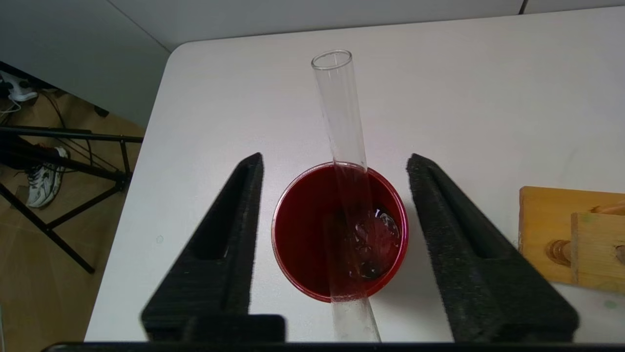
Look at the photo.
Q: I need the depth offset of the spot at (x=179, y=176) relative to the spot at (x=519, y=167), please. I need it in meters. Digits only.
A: 0.108
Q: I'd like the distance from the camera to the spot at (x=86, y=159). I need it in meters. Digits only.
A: 1.551
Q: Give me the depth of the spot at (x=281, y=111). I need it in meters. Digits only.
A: 0.332
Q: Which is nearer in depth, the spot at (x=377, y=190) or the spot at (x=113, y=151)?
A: spot at (x=377, y=190)
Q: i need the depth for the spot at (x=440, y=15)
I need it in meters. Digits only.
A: 0.294
